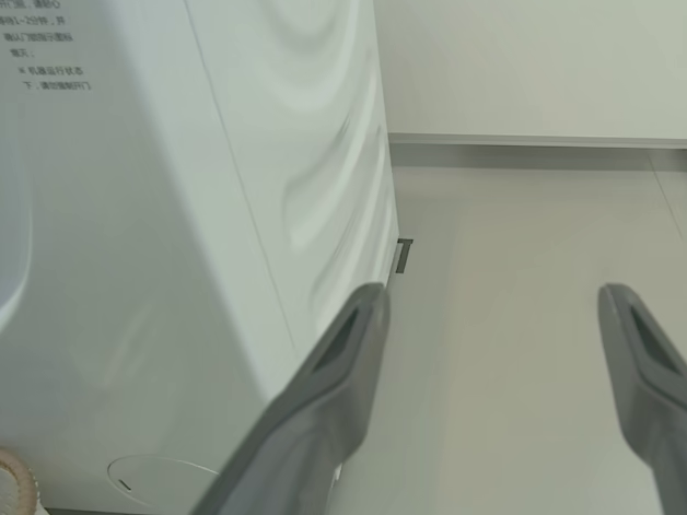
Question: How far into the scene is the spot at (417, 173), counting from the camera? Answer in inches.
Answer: 41 in, roughly.

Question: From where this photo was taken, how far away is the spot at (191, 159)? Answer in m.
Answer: It's 0.27 m away.

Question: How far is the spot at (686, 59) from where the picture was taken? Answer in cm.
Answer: About 76 cm from the camera.

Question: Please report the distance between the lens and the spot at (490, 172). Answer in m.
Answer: 0.99 m or so.

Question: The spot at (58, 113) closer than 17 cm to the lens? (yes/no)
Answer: no

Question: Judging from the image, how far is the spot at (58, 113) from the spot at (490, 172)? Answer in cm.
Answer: Around 84 cm.

